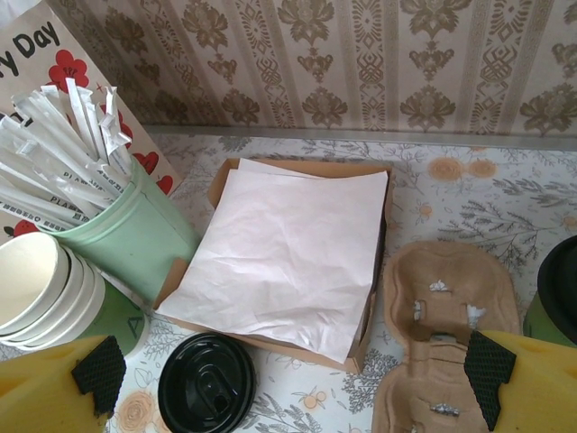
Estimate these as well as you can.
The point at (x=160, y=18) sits 48 centimeters from the camera.
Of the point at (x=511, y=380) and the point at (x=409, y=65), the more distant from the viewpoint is the point at (x=409, y=65).
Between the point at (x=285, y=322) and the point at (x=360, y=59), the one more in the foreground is the point at (x=285, y=322).
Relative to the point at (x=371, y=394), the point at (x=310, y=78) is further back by 17 centimeters.
